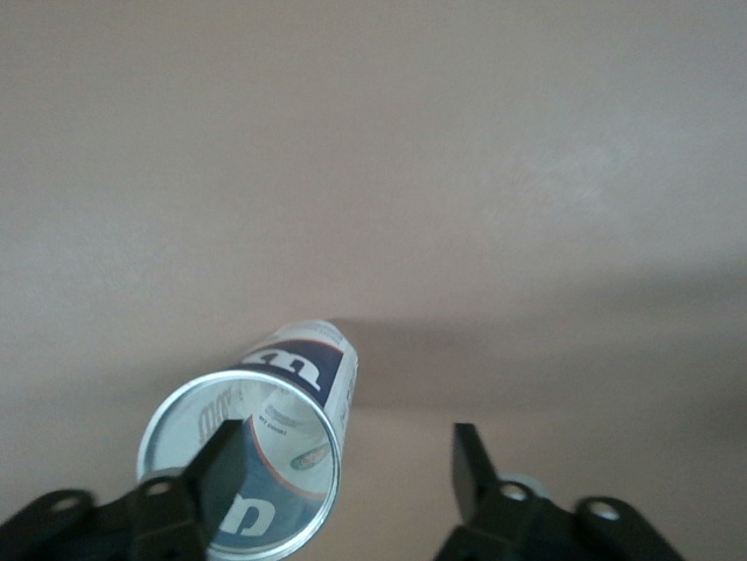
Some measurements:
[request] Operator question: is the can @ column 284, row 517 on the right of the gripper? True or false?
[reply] false
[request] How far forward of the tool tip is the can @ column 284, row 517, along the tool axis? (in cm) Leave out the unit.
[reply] 0.9
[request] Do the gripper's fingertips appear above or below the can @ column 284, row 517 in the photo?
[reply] above
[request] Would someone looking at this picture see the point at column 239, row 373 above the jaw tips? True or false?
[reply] true
